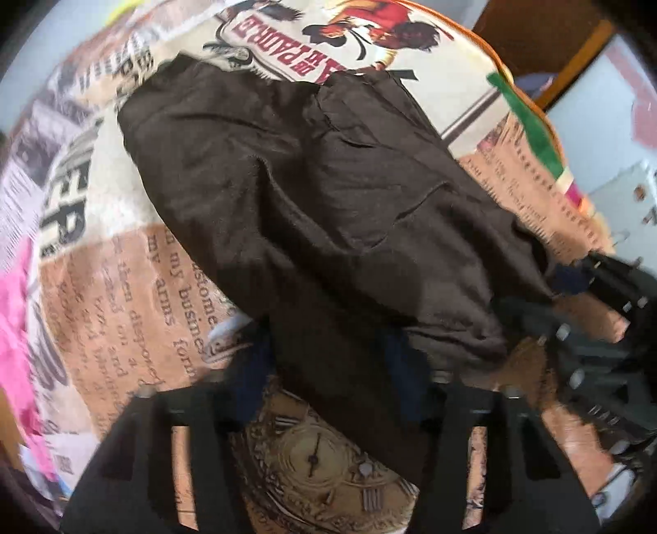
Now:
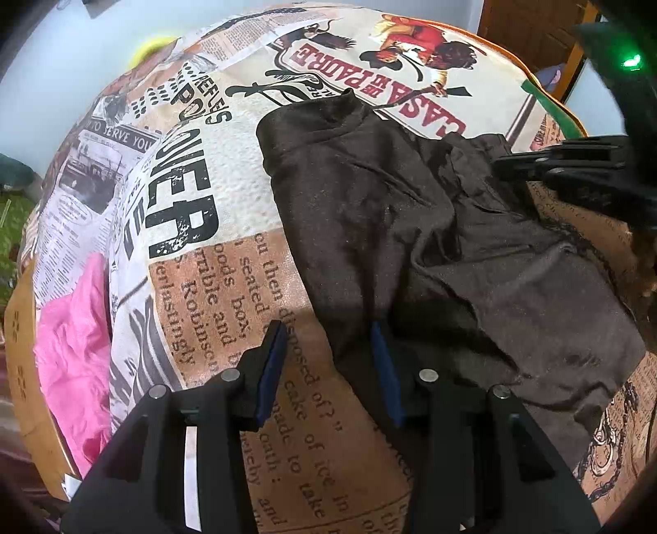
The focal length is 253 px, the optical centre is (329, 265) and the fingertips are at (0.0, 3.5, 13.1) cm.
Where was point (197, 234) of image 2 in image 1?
[71, 237]
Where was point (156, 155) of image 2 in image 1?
[69, 146]
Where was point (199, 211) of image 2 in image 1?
[74, 214]
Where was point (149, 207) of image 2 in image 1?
[45, 210]
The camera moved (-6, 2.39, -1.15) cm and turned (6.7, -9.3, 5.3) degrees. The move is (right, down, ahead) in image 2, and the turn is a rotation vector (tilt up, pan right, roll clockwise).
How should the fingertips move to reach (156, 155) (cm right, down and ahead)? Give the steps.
In image 1: (69, 146)
Lens distortion: too large to triangulate
Depth by eye ≈ 15.1 cm
Right of the camera ≈ -13.6 cm
Down from the camera ≈ -8.6 cm
From the fingertips = (right, down, depth) - fingertips = (-13.6, -8.6, 15.1) - (0.0, 3.5, 13.1) = (-13.6, -12.1, 2.0) cm
Between the fingers? no
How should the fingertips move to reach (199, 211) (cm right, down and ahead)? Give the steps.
In image 1: (74, 214)
Lens distortion: too large to triangulate
Depth by eye ≈ 12.0 cm
Right of the camera ≈ -6.9 cm
Down from the camera ≈ -2.9 cm
From the fingertips = (right, down, depth) - fingertips = (-6.9, -2.9, 12.0) - (0.0, 3.5, 13.1) = (-6.9, -6.4, -1.1) cm
Between the fingers? no
